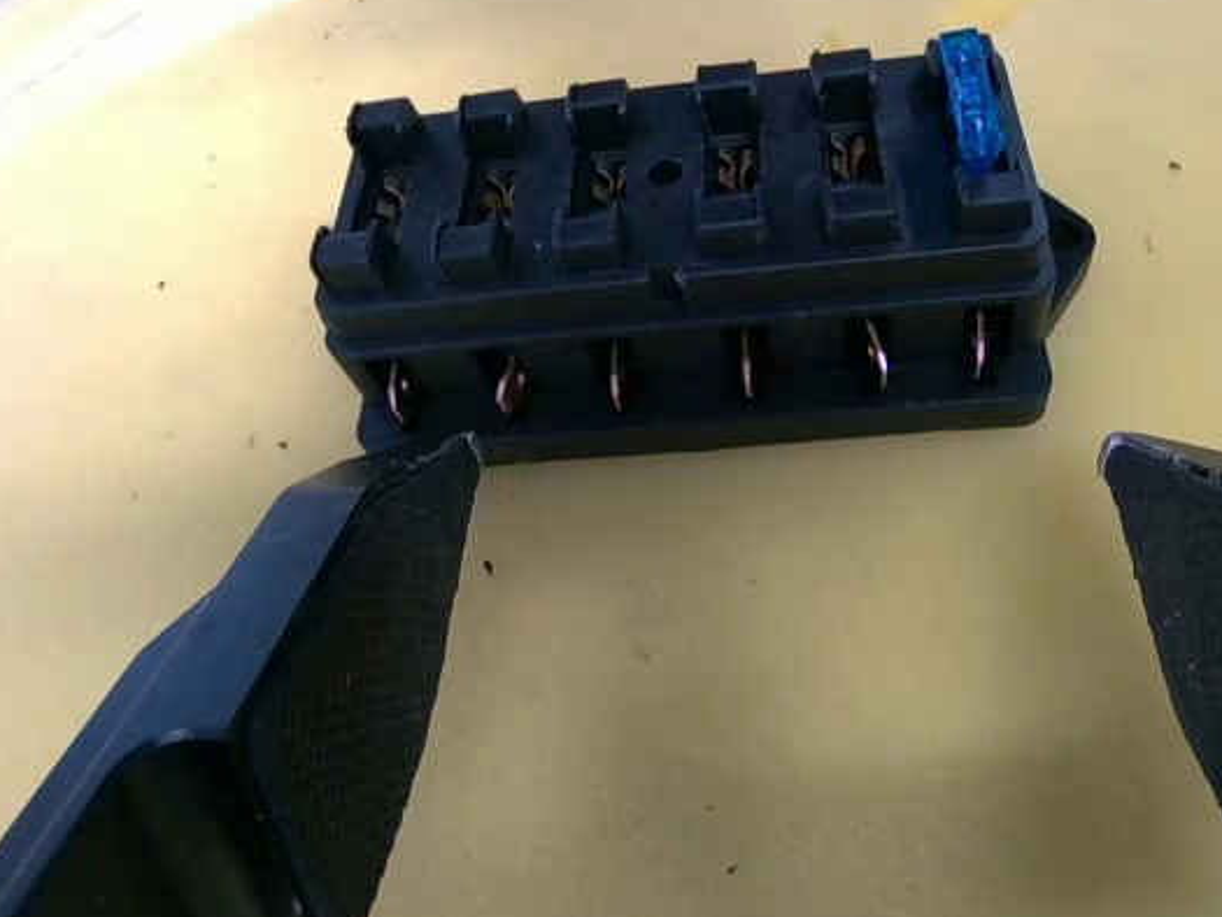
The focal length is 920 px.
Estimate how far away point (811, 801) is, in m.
0.100
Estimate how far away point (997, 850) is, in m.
0.094
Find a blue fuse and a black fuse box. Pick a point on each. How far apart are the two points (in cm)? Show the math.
Blue fuse: pixel (962, 50), depth ≈ 11.2 cm
Black fuse box: pixel (739, 254), depth ≈ 10.8 cm
Difference across the image ≈ 3.8 cm
Depth difference = 11.2 - 10.8 = 0.4 cm
Straight-line distance = sqrt(difference across the image^2 + depth difference^2) = sqrt(3.8^2 + 0.4^2) = 3.8 cm
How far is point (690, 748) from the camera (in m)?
0.105
